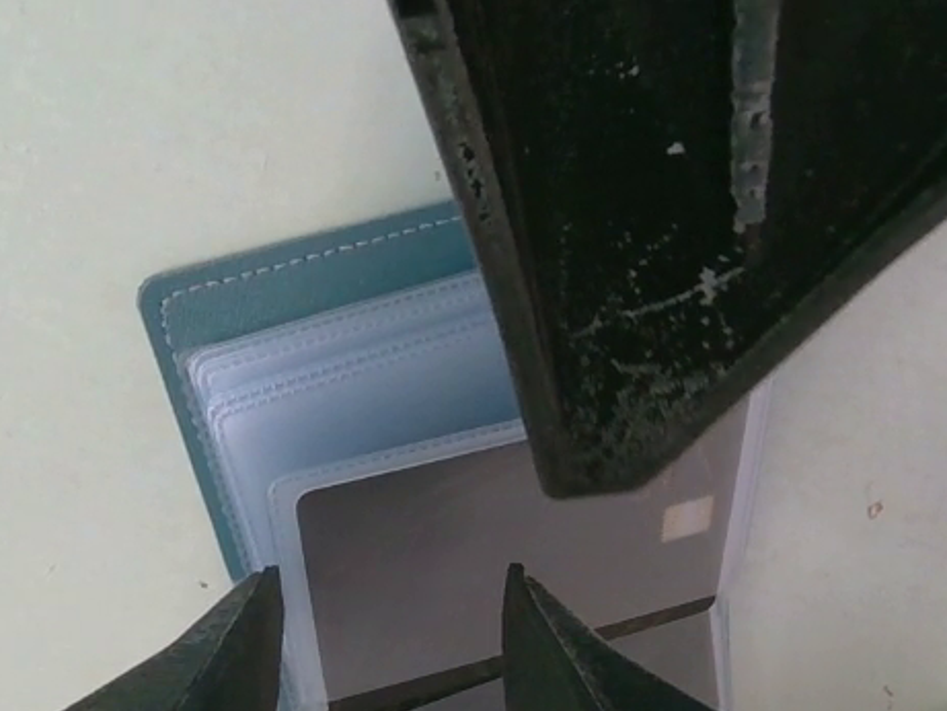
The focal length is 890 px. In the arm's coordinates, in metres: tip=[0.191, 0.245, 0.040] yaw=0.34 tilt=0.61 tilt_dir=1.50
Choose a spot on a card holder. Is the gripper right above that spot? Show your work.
Card holder: at (313, 335)
Spot straight below the gripper: (369, 554)
Gap right in the picture ≈ -0.008 m
Gap up in the picture ≈ 0.040 m
Picture right, in the arm's axes = (cos(yaw), sin(yaw)) = (cos(0.34), sin(0.34)) = (0.943, 0.333)
Picture up, in the arm's axes = (-sin(yaw), cos(yaw)) = (-0.333, 0.943)
Move = gap right · picture right + gap up · picture up = -0.008 · (0.943, 0.333) + 0.040 · (-0.333, 0.943) = (-0.021, 0.035) m
Target = tip + move = (0.191, 0.245) + (-0.021, 0.035) = (0.170, 0.280) m
Length of the move = √((-0.021)² + 0.035²) = 0.041 m
Lined up (within 0.02 m)? 0.041 ≥ 0.02, so no
